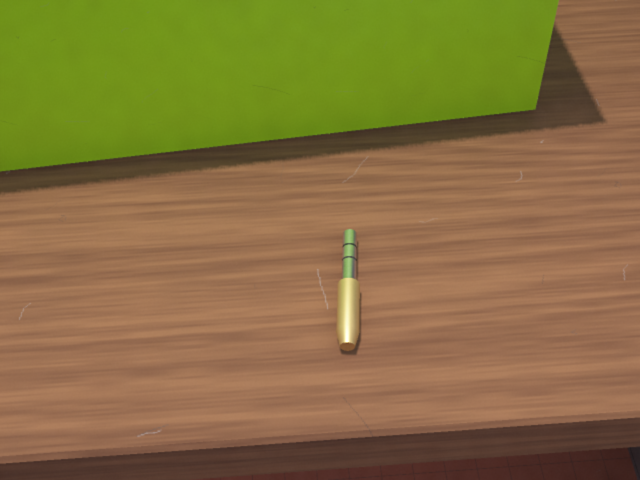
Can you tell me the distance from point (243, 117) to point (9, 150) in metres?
0.111

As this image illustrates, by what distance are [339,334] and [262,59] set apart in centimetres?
13.3

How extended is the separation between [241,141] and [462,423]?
0.182 meters

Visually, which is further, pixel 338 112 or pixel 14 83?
pixel 338 112

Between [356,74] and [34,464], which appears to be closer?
[34,464]

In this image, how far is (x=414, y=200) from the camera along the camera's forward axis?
459 millimetres

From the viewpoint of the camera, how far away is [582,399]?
1.273 ft

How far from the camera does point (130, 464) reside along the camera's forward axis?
38.1cm

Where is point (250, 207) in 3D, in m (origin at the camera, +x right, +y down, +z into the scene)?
(-0.032, -0.015, 0.456)

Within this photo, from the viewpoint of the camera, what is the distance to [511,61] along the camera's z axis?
1.543 feet

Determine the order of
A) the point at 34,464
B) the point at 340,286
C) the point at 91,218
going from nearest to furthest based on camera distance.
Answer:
the point at 34,464
the point at 340,286
the point at 91,218

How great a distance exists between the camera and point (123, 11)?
1.358ft

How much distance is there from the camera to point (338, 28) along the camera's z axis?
0.439 metres

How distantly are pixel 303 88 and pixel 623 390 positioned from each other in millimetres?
198

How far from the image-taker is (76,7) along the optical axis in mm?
409

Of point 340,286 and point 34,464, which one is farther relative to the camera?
point 340,286

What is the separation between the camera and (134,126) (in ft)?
1.517

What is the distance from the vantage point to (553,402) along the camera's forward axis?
387mm

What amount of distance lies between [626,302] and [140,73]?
9.29 inches

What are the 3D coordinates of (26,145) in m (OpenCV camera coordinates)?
(-0.138, -0.044, 0.460)

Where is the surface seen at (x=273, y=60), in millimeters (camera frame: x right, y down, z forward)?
(-21, -82, 447)

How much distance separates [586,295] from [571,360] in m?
0.036

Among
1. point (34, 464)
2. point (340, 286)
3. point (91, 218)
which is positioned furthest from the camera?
point (91, 218)
